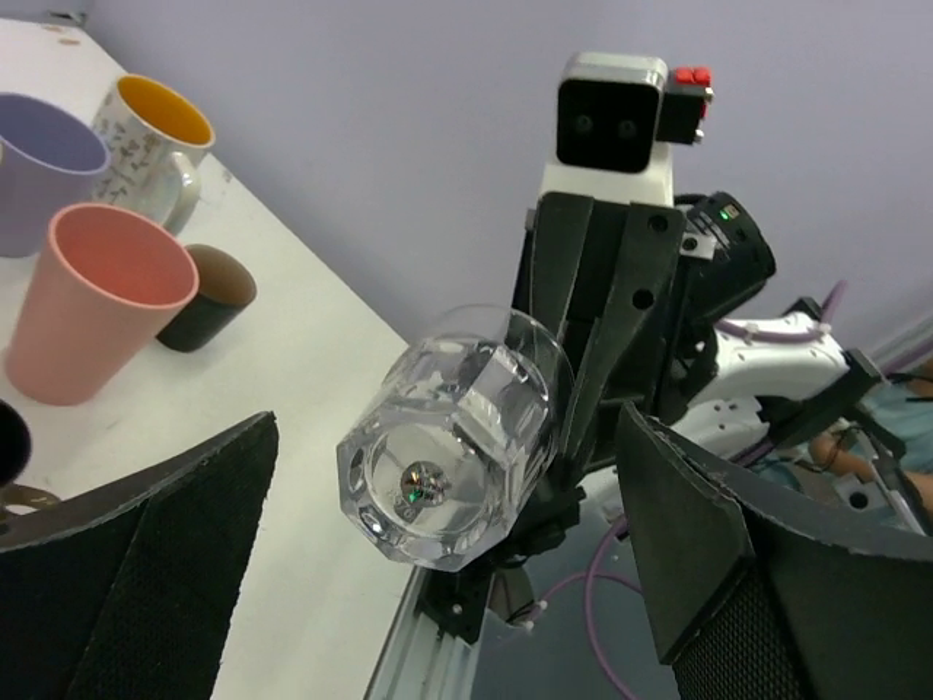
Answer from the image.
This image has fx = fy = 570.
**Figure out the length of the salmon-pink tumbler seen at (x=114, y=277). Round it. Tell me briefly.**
About 14cm.

